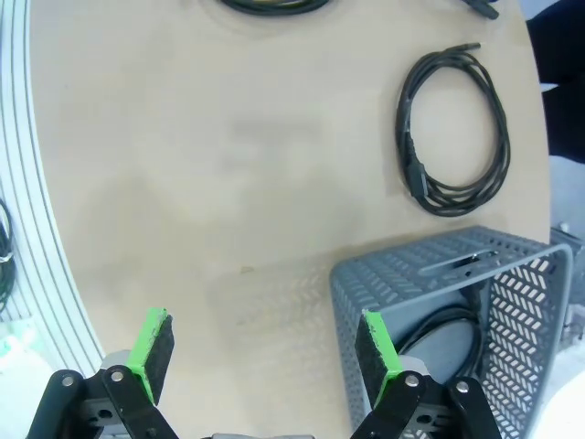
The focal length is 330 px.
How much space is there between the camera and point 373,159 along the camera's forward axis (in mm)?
293

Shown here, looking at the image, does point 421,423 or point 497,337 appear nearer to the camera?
point 421,423

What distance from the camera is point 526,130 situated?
0.901 ft

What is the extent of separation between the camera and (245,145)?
0.265 metres

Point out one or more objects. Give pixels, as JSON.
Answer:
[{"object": "basket", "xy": [430, 284]}]

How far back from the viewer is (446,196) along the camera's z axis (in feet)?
0.966

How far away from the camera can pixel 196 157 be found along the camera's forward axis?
0.261 meters

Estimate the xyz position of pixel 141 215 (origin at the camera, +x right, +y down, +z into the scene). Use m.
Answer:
(-0.125, -0.012, 0.270)

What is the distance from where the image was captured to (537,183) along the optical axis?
283 millimetres

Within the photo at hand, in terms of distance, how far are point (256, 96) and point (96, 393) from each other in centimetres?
23.9

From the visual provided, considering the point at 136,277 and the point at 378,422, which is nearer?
the point at 378,422

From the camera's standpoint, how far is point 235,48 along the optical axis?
9.60 inches

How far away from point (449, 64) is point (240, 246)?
0.262 metres

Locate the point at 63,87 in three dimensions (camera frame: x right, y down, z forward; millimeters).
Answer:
(-203, -130, 237)

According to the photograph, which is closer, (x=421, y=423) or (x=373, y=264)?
(x=421, y=423)

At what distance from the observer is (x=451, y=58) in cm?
26.3

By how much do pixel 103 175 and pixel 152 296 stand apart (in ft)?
0.390

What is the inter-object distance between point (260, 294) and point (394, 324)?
0.145 m
